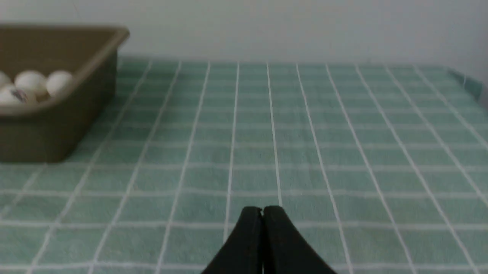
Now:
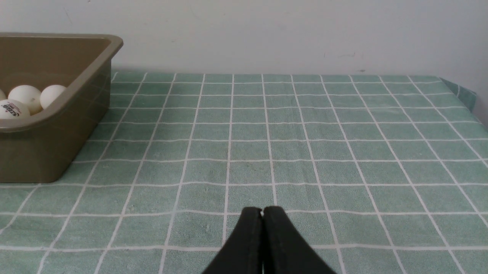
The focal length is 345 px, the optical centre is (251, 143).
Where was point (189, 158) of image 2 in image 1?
[194, 142]
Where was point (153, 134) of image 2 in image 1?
[158, 120]
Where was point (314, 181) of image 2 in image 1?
[317, 164]
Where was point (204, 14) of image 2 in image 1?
[210, 3]
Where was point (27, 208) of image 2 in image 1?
[33, 187]
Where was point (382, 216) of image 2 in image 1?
[385, 196]
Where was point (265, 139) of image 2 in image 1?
[269, 125]
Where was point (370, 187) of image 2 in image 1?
[373, 169]
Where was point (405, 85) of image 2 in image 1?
[410, 74]
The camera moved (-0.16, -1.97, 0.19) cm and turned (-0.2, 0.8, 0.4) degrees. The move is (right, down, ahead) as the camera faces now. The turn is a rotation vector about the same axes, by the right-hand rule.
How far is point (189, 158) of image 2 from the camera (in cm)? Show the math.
Same point in image 1: (194, 142)
Lens distortion: small
Without the rotation = (194, 142) rotated by (0.2, -0.8, -0.4) degrees = (189, 141)
Shift in y = 141 - 158 = -17 px
Pixels from centre = 141 - 143 = -2 px
Depth = (focal length * move down - pixels from centre * move ahead) / shift = (345 * (-1.97) - (-2) * 0.19) / (-17) = (-679.65 - (-0.38)) / (-17) = -679.27 / (-17) = 40.0 cm
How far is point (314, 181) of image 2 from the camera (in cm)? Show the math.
Same point in image 1: (317, 164)
Lens distortion: small
Without the rotation = (317, 164) rotated by (0.2, -0.8, -0.4) degrees = (312, 162)
Shift in y = 162 - 181 = -19 px
Pixels from centre = 162 - 143 = 19 px
Depth = (focal length * move down - pixels from centre * move ahead) / shift = (345 * (-1.97) - 19 * 0.19) / (-19) = (-679.65 - 3.61) / (-19) = -683.26 / (-19) = 36.0 cm
